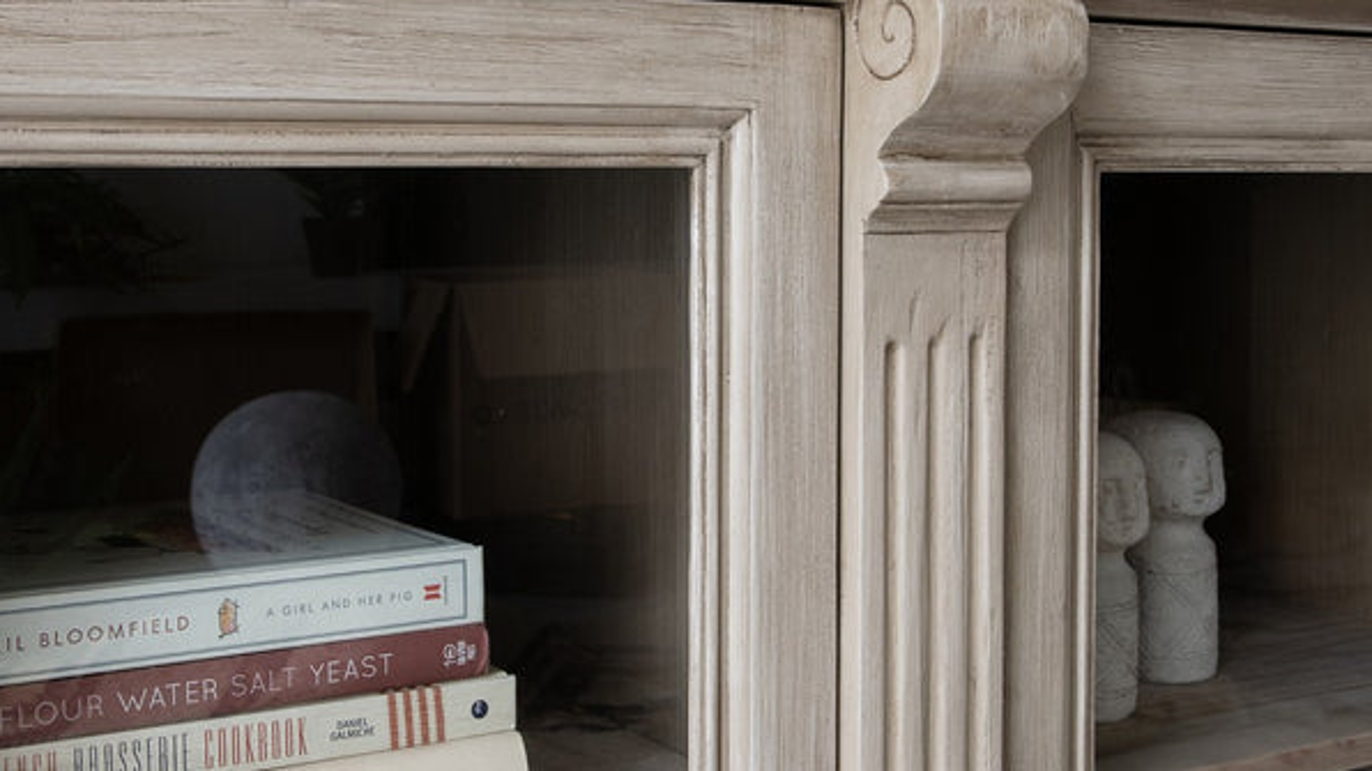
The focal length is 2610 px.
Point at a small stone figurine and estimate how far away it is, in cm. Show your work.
Location: (1117, 574)
Edges: (1115, 721), (1119, 438)
Size in the image = √((1119 - 1115)² + (721 - 438)²) = 283 px
Actual size ≈ 12.3 cm
Distance = focal length · actual size / size in the image = 2610 · 12.3 / 283 = 113.4 cm
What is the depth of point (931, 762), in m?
1.031
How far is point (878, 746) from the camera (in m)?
1.015
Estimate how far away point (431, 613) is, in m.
0.986
